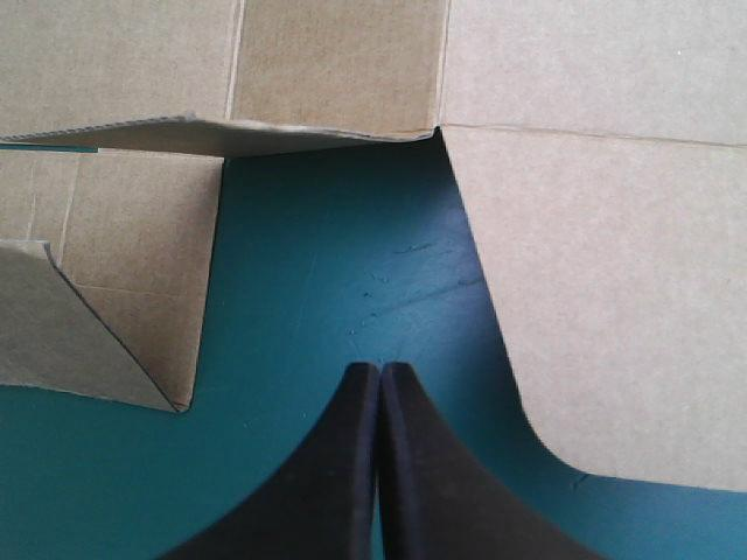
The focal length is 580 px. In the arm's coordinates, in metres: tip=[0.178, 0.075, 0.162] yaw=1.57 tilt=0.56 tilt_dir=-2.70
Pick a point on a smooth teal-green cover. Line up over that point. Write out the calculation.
Smooth teal-green cover: pixel (346, 263)
Where the gripper would land: (443, 373)
Gap right in the image: about -0.040 m
Gap up in the image: about 0.043 m
Image right, in the arm's axes = (cos(yaw), sin(yaw)) = (cos(1.57), sin(1.57)) = (0.001, 1.000)
Image up, in the arm's axes = (-sin(yaw), cos(yaw)) = (-1.000, 0.001)
Move = gap right * image right + gap up * image up = -0.040 * (0.001, 1.000) + 0.043 * (-1.000, 0.001) = (-0.043, -0.040) m
Goal = tip + move = (0.178, 0.075) + (-0.043, -0.040) = (0.135, 0.035) m
Length of the move = sqrt((-0.043)^2 + (-0.040)^2) = 0.059 m
Lined up already (within 0.02 m)? 0.059 >= 0.02, so no
